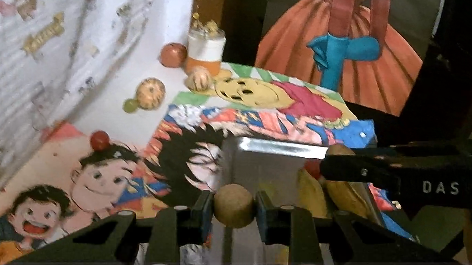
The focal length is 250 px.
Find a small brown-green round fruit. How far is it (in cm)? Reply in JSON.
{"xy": [233, 205], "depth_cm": 13.0}
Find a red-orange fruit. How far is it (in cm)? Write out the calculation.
Location: (173, 54)
Edges: (172, 42), (172, 68)
Size in pixels = 68 - 42 = 26 px
Real size ≈ 6.2 cm
Distance from the camera = focal length · real size / size in pixels = 250 · 6.2 / 26 = 59.6 cm
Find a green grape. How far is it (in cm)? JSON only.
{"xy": [131, 105], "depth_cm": 39.8}
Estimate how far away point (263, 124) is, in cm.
41.6
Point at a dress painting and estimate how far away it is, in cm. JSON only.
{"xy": [351, 11], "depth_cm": 68.0}
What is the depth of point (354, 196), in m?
0.269
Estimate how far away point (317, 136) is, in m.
0.405
